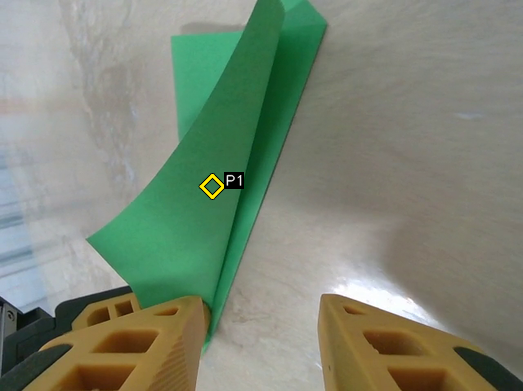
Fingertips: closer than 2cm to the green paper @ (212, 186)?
no
